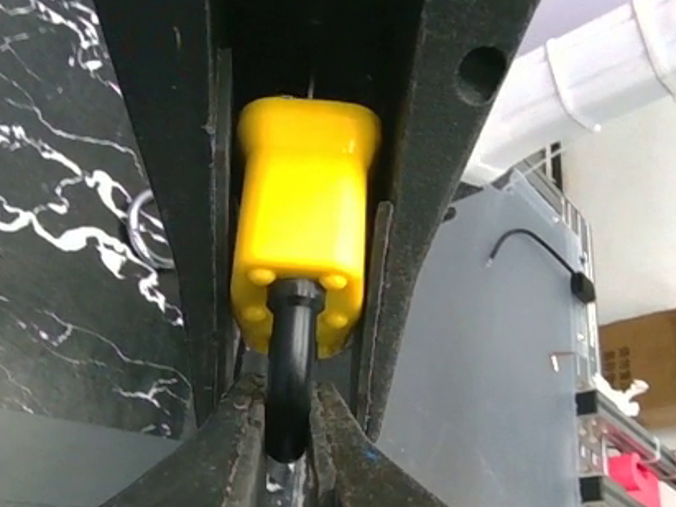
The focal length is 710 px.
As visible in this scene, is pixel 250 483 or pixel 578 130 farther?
pixel 578 130

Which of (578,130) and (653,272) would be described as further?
(653,272)

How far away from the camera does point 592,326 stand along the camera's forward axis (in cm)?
98.6

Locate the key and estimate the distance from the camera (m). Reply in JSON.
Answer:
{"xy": [306, 214], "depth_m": 0.127}

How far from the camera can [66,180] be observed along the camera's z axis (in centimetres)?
42.8

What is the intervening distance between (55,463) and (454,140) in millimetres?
291

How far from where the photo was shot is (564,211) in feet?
3.398

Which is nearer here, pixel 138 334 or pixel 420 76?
pixel 420 76

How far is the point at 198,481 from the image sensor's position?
0.086m

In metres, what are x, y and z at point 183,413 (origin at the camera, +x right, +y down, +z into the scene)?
(-0.097, 0.101, 0.437)

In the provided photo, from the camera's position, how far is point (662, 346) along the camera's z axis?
2210 mm

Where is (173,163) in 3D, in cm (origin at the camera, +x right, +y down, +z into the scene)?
(-2.9, -1.6, 12.6)

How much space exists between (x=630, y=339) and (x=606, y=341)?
7.7 centimetres

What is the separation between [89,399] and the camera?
0.391 m

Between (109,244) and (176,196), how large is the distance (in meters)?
0.328

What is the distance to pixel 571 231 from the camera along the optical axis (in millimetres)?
1034

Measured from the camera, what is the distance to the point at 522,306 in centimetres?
84.0

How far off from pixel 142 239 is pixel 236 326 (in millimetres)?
332
